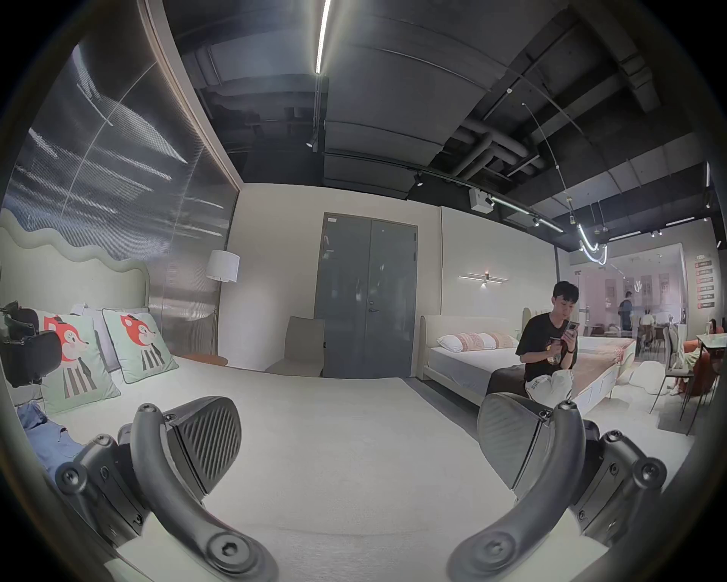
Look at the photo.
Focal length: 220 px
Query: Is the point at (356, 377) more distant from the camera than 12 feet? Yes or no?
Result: No.
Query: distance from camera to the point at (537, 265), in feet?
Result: That's 12 feet.
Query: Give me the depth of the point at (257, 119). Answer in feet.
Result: 8 feet from the camera.
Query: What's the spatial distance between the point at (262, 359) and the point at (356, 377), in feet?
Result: Just about 4 feet.
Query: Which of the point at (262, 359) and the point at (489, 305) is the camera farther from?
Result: My answer is the point at (489, 305).
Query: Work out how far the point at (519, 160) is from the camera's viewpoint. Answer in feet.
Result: It's about 8 feet away.
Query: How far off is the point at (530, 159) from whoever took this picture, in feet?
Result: About 8 feet from the camera.
